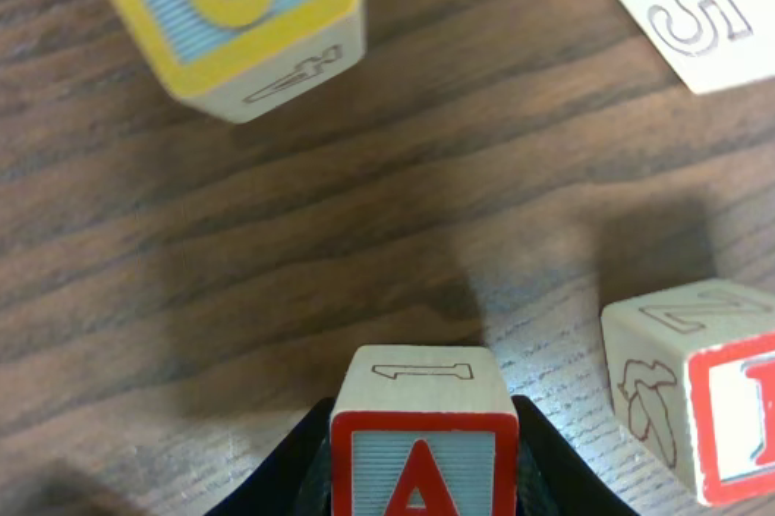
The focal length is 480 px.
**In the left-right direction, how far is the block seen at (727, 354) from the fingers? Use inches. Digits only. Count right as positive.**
+2.1

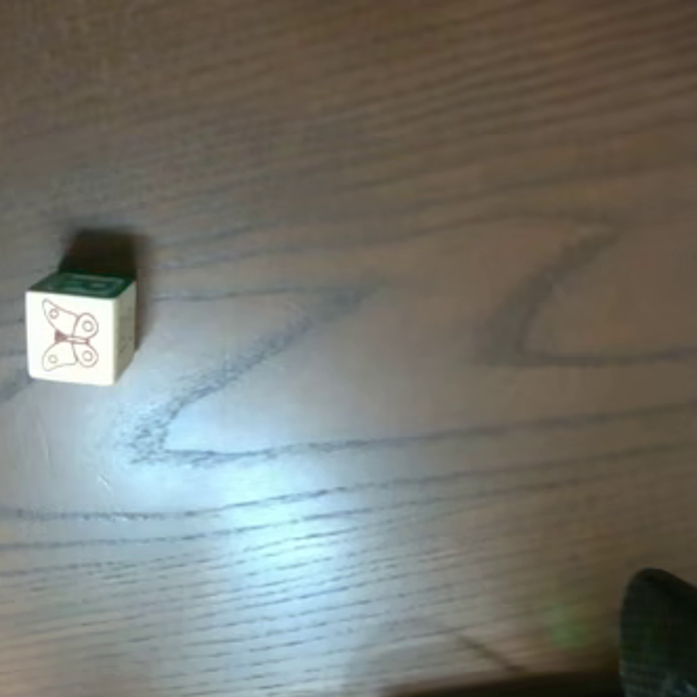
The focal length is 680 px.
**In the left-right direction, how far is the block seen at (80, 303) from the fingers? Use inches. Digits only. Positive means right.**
-2.5

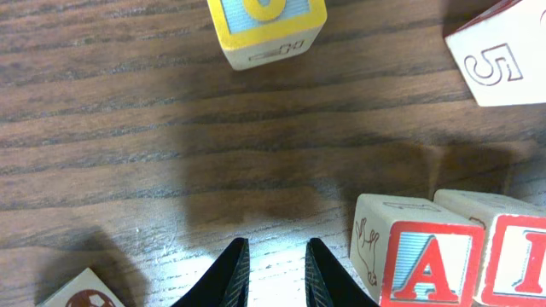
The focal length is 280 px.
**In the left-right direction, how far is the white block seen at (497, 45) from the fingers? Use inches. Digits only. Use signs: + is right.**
+2.7

